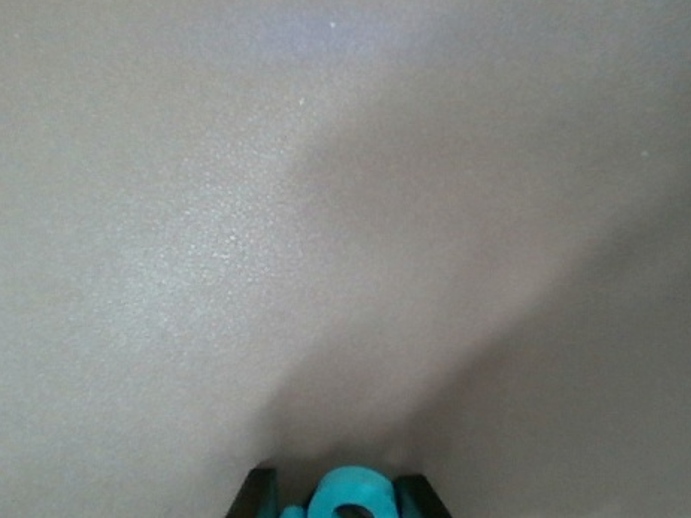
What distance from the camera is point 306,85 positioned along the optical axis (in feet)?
0.46

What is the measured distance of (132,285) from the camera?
15.3 centimetres

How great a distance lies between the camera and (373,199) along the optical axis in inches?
5.52

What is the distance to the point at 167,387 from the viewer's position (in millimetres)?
155

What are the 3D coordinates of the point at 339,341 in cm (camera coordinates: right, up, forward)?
(-0.1, -2.1, 14.6)

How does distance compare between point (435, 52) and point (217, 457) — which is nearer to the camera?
point (435, 52)

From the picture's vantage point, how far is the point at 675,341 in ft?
0.44

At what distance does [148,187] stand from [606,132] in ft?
0.36

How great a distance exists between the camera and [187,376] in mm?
154

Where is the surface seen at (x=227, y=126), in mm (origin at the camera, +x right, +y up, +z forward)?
(-28, 32, 144)

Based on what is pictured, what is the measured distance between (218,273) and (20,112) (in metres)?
0.06

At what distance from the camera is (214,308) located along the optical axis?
0.15 metres

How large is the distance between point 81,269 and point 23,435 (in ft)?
0.17

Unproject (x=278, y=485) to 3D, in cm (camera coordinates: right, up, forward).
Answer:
(-1.8, -6.1, 15.4)

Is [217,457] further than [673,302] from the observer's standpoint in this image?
Yes

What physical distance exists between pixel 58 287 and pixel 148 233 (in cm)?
3.0

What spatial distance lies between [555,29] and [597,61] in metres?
0.01

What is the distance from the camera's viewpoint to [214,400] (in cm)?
15.4

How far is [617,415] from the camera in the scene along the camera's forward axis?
13.8cm

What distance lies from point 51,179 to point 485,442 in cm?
12.9

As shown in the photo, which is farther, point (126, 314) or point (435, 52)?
point (126, 314)
